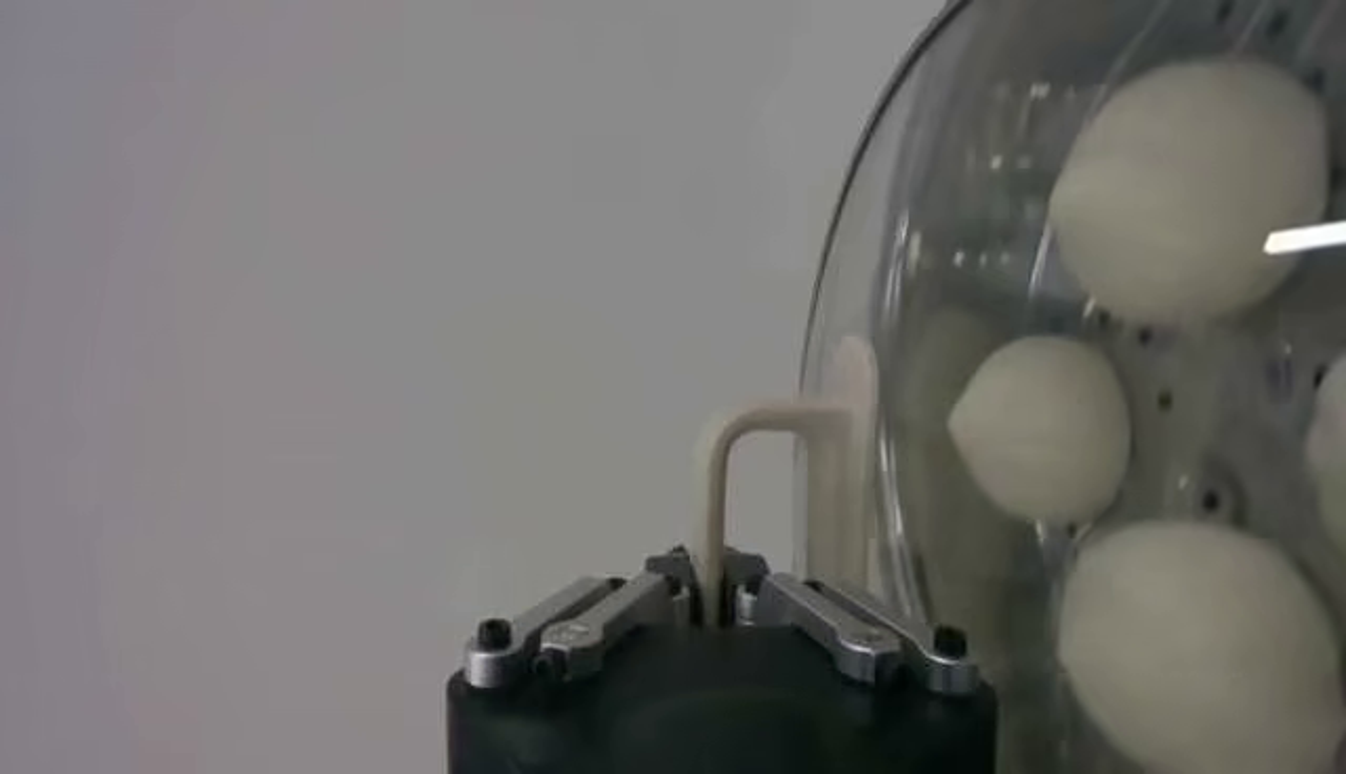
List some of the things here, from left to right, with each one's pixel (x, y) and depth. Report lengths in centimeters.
- white steamed bun: [1042, 425]; 25.1 cm
- white steamed bun: [1166, 205]; 19.5 cm

